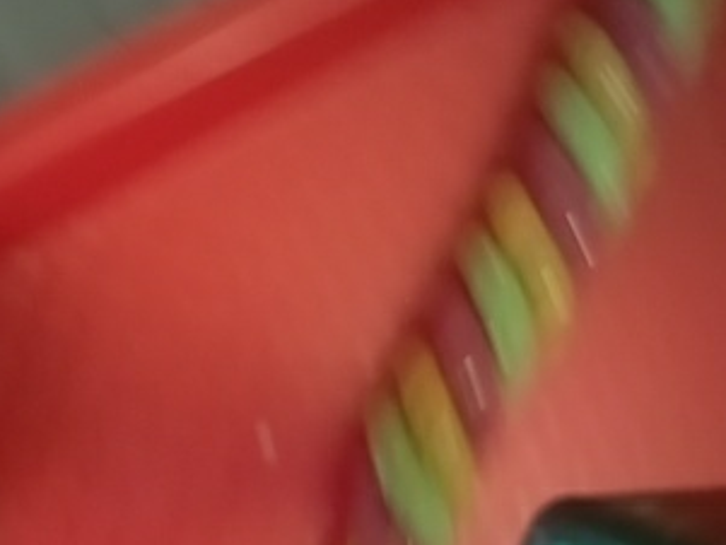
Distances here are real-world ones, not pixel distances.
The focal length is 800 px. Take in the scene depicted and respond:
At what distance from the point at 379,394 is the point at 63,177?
2.46 inches

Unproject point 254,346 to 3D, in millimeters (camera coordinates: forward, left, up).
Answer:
(132, 18, -12)

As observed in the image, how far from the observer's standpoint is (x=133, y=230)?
132 millimetres

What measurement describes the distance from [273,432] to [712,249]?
0.082 meters

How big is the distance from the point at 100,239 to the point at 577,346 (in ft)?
0.271

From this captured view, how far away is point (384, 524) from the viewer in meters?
0.121

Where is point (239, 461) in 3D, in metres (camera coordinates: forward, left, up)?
(0.128, 0.020, -0.031)

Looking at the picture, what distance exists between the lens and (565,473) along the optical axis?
0.137 metres

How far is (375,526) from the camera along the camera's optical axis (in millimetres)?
120

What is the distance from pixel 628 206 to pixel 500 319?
0.116 ft

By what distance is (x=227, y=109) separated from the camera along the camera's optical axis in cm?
13.5

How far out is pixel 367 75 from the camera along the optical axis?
143 millimetres

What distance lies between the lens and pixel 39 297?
127 mm

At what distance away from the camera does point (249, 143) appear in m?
0.137

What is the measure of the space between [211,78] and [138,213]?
0.025 meters

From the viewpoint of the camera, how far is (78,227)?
13.0cm

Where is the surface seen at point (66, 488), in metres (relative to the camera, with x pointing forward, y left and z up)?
(0.123, 0.048, -0.035)
